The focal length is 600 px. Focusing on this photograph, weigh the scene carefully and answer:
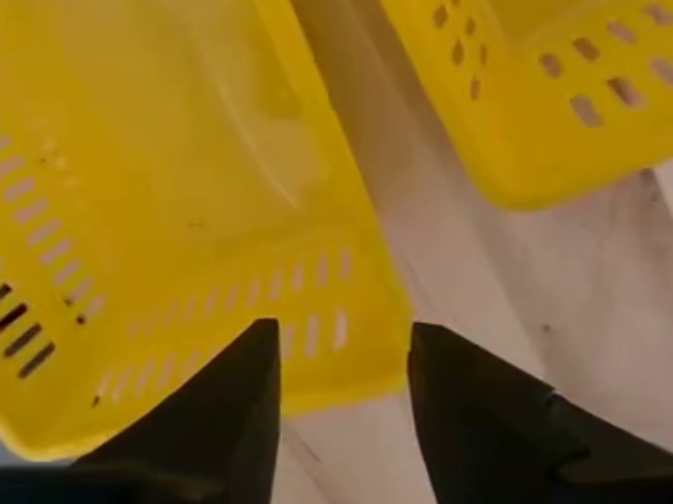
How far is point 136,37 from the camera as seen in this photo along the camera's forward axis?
0.145 m

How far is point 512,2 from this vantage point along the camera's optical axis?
128 mm

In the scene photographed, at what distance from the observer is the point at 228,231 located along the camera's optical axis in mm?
168

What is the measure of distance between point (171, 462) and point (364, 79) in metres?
0.106

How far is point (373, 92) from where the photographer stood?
142mm

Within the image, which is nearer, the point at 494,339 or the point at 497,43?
the point at 497,43

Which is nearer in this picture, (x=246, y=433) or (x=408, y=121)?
(x=246, y=433)

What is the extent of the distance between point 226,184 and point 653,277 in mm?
113

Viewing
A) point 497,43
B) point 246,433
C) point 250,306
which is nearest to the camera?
point 246,433

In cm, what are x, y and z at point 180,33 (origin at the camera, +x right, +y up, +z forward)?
(-3.9, 5.4, 14.3)

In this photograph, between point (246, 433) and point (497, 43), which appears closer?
point (246, 433)

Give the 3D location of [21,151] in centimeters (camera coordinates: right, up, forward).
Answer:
(-8.7, 2.8, 15.7)

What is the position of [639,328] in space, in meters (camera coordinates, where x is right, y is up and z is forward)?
(0.080, -0.020, 0.163)

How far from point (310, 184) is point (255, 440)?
0.093m

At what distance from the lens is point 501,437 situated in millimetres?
72

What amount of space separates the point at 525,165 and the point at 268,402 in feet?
0.192

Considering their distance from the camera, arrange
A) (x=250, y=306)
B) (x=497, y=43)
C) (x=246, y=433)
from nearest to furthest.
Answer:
(x=246, y=433), (x=497, y=43), (x=250, y=306)

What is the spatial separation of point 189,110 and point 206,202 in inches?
1.03

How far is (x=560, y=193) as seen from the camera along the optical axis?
0.319 feet

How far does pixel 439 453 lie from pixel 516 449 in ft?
0.082

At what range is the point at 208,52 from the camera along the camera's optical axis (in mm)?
145

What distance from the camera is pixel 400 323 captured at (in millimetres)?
125

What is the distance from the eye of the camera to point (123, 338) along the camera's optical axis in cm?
16.6
